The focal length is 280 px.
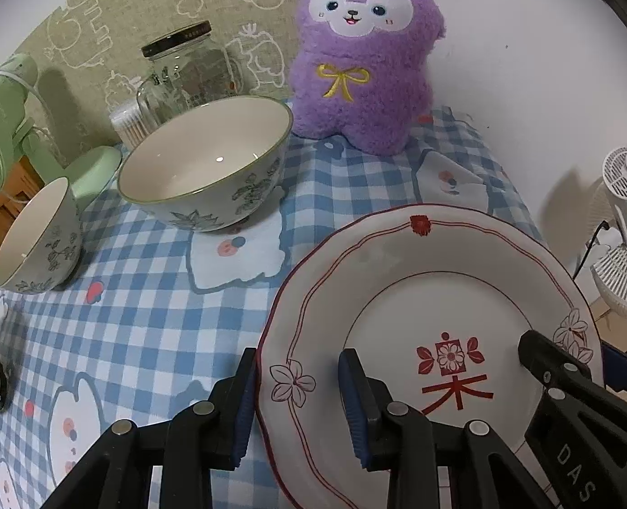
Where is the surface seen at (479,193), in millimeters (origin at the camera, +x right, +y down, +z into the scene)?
(134, -52, 193)

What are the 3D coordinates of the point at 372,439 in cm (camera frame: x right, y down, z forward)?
(1.7, 5.0, 6.3)

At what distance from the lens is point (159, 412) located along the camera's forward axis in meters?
0.128

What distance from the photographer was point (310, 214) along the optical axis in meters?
0.199

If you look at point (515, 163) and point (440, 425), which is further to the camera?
point (515, 163)

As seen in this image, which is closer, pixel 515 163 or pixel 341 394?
pixel 341 394

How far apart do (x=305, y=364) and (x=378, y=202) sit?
139 millimetres

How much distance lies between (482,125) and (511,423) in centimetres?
38.3

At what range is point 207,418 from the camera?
0.065m

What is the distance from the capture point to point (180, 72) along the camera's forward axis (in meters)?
0.200

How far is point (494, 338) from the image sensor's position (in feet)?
0.399

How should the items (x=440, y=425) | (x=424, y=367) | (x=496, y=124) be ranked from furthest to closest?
(x=496, y=124), (x=424, y=367), (x=440, y=425)

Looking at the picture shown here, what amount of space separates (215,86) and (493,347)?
30.8 cm

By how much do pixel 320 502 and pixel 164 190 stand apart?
21.6 centimetres

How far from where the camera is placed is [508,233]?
0.132 m

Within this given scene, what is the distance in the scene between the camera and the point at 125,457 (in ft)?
0.142

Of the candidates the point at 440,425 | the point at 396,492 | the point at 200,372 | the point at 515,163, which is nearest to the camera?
the point at 396,492

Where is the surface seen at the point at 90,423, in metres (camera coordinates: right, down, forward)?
(-0.157, 0.114, 0.120)

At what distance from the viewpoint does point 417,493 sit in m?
0.040

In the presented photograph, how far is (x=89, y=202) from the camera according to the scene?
0.258 metres

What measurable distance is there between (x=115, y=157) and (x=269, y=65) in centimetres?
24.1

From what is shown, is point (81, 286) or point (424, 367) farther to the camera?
point (81, 286)

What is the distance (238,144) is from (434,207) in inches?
5.88
